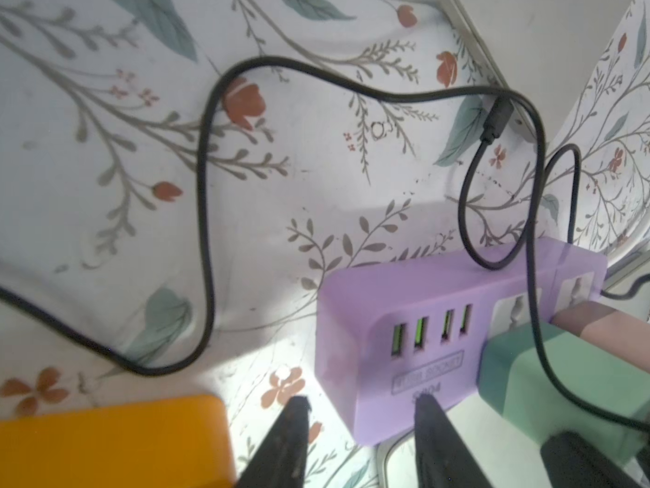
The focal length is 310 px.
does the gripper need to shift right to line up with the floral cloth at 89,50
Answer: No
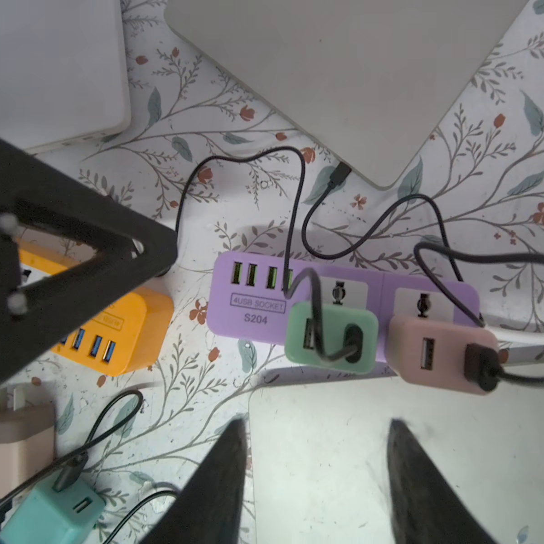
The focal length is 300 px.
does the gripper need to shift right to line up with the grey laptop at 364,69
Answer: Yes
